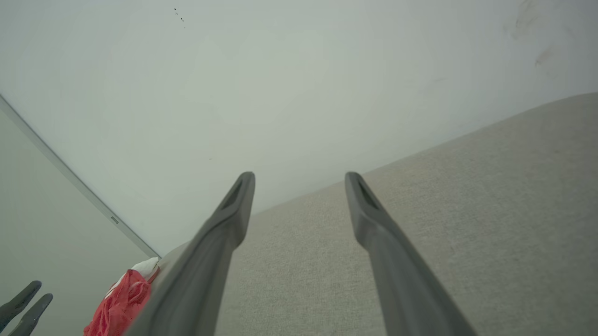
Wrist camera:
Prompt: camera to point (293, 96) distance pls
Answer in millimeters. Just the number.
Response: 581

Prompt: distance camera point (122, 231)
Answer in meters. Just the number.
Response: 0.958

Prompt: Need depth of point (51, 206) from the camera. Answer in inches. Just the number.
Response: 30.8

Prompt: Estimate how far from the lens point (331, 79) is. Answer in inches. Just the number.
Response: 21.4

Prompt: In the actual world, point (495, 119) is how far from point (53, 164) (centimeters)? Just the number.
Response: 144.0

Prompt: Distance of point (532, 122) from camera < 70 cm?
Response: yes

